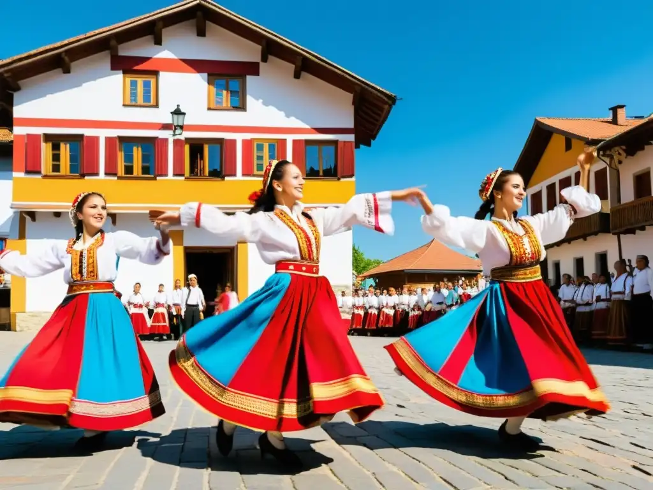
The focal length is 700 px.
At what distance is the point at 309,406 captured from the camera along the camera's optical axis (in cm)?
394

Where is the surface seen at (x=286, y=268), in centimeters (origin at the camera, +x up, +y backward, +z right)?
(-14, -432, -25)

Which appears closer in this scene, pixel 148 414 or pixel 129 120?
pixel 148 414

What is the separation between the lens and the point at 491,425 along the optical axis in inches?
207

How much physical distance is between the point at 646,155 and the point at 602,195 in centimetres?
351

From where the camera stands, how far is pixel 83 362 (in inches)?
175

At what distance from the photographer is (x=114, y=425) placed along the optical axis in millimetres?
4324

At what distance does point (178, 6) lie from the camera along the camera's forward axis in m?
20.5

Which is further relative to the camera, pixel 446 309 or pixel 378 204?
pixel 446 309

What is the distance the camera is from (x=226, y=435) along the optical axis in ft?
13.9

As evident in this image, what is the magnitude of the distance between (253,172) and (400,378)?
44.2 feet

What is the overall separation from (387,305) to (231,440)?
1951 centimetres

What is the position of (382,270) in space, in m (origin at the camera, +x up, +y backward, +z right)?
(-1.69, -46.94, 3.80)

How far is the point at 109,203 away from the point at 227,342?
17210 millimetres

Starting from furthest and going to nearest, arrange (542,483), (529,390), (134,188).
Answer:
(134,188), (529,390), (542,483)

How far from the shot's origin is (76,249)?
4.82 m

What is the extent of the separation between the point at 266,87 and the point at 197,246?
5339mm

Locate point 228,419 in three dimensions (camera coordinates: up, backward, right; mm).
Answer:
(-984, -3939, -552)

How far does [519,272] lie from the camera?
4.69m

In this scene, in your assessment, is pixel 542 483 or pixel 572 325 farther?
pixel 572 325

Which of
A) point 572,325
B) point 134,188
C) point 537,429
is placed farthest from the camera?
point 134,188

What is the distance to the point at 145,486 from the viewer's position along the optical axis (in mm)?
3566

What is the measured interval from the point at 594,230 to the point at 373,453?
2318 cm
